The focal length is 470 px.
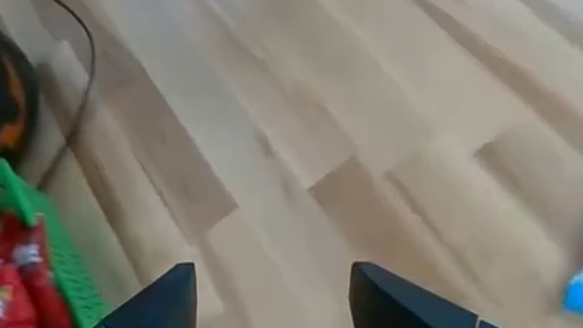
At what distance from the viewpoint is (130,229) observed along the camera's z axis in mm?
329

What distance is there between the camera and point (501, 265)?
0.272 m

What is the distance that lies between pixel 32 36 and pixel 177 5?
14.8 cm

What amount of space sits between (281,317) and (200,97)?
171 mm

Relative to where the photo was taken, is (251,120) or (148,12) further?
(148,12)

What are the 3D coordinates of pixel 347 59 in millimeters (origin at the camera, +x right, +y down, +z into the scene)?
(37, -71, 335)

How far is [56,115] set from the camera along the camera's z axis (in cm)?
37.8

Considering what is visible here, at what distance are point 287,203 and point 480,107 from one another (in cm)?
13.2

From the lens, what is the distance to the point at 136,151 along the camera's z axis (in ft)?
1.145

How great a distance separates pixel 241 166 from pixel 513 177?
16.8 centimetres

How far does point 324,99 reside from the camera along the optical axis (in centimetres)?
32.9

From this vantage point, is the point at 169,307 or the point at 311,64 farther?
the point at 311,64

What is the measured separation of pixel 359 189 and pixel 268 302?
0.303 ft

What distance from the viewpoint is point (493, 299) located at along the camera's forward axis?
267 mm

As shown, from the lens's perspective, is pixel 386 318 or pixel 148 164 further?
pixel 148 164

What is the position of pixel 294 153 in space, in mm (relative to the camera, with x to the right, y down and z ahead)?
(1, -7, 321)

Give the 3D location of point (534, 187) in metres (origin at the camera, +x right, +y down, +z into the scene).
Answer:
(0.137, 0.014, 0.282)

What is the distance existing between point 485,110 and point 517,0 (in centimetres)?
7.7

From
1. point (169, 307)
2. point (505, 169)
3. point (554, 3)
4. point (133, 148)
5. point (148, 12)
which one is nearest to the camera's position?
point (169, 307)

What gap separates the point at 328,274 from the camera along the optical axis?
28.9 cm

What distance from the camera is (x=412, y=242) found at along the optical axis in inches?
11.25

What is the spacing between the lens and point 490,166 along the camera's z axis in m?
0.291

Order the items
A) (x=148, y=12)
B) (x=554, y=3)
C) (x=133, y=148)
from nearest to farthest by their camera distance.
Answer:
1. (x=554, y=3)
2. (x=133, y=148)
3. (x=148, y=12)
